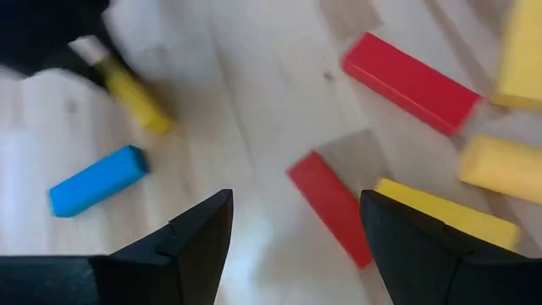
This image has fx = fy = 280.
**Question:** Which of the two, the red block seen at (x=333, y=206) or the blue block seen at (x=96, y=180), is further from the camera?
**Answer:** blue block

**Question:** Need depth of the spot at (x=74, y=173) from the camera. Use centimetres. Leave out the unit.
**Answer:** 22.8

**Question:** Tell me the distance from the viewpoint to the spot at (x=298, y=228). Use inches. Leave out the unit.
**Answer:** 7.2

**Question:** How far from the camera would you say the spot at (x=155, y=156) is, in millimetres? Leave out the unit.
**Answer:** 219

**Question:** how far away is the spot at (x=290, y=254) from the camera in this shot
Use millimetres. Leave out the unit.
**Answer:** 181

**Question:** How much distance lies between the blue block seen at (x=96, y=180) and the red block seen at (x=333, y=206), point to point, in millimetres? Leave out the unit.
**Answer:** 175

